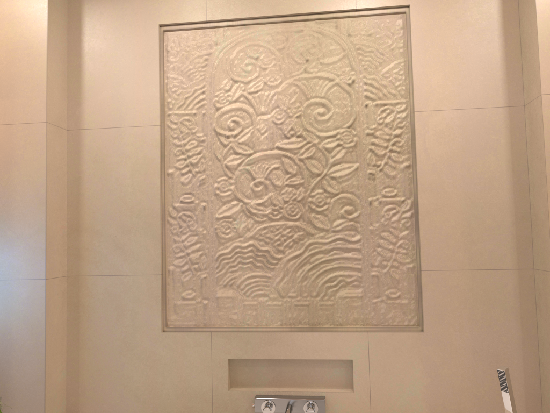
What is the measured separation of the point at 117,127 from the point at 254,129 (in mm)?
598

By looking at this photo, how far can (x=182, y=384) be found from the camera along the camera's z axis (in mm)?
1976

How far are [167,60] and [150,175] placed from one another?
51 centimetres

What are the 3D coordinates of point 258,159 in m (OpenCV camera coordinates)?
(-0.07, -0.20, 2.02)

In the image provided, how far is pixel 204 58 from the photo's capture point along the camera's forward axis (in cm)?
207

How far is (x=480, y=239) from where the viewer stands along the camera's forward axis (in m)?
1.87

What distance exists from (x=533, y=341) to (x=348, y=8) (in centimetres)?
152

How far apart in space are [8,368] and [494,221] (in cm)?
202

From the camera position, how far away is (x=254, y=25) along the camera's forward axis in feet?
6.75

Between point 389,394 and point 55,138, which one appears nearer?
point 389,394

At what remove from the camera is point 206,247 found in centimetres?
202

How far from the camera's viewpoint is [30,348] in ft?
6.25

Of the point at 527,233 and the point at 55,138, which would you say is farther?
the point at 55,138

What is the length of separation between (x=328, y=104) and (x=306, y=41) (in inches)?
11.4

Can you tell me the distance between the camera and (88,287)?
6.72ft

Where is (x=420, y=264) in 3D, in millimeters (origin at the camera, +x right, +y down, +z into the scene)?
(581, 233, 1906)

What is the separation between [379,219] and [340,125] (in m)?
0.42

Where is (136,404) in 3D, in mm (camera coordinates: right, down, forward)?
(-581, 826, 1993)

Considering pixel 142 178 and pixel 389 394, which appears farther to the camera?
pixel 142 178

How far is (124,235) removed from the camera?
2.04 metres

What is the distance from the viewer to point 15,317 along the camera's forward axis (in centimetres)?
192
